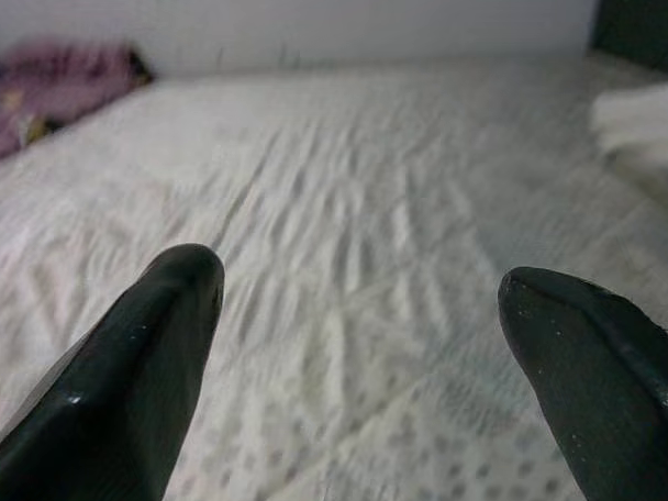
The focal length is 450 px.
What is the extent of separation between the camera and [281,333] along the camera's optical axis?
1.185 feet

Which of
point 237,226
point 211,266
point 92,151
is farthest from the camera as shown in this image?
point 92,151

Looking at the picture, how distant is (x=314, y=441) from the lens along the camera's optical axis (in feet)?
0.910

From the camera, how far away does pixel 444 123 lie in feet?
2.615

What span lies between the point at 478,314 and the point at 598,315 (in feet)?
1.001

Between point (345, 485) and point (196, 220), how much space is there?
1.266 ft

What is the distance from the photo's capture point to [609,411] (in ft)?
0.219

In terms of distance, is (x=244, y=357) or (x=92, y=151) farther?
(x=92, y=151)

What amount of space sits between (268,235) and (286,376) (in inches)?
8.37

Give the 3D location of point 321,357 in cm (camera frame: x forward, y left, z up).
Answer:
(33.6, 1.0, -8.0)

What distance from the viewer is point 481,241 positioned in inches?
18.05

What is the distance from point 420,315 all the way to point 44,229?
49.1 cm

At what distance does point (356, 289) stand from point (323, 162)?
0.329 m

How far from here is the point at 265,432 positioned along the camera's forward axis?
0.935 feet

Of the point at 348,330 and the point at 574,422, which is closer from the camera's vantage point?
the point at 574,422

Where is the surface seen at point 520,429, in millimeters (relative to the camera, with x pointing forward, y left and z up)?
(273, -114, -110)

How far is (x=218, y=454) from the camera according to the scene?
27.4cm

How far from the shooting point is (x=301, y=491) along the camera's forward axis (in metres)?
0.251

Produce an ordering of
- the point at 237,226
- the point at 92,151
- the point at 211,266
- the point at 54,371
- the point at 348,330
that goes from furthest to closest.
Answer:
the point at 92,151 → the point at 237,226 → the point at 348,330 → the point at 211,266 → the point at 54,371

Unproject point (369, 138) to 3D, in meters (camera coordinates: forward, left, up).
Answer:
(0.756, -0.060, 0.190)

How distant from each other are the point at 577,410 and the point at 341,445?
22.1 centimetres

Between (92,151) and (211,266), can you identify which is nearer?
(211,266)

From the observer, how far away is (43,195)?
673mm
